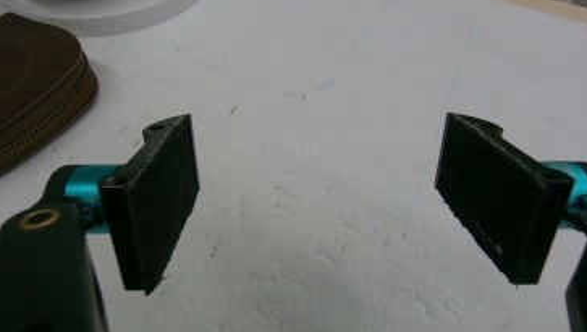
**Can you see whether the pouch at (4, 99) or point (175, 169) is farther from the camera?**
I think the pouch at (4, 99).

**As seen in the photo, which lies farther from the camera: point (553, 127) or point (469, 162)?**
I think point (553, 127).

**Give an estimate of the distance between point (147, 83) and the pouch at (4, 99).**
approx 7.5 centimetres

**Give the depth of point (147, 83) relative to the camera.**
It's 22.3 centimetres away.

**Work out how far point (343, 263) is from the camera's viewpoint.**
Approximately 15.5 centimetres.

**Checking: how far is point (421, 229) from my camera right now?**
It's 16.6 centimetres away.

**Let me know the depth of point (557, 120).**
It's 21.3 centimetres away.

